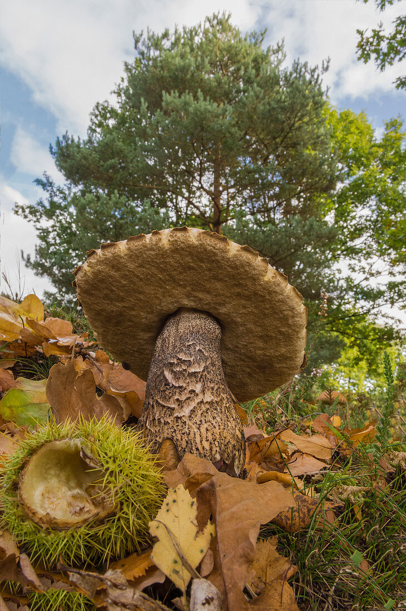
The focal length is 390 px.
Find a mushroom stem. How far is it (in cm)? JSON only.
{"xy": [192, 392], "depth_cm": 24.3}
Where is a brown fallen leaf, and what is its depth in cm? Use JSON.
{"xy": [79, 395], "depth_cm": 21.0}
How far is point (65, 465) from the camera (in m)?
0.16
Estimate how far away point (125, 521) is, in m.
0.15
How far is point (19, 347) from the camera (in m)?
0.33
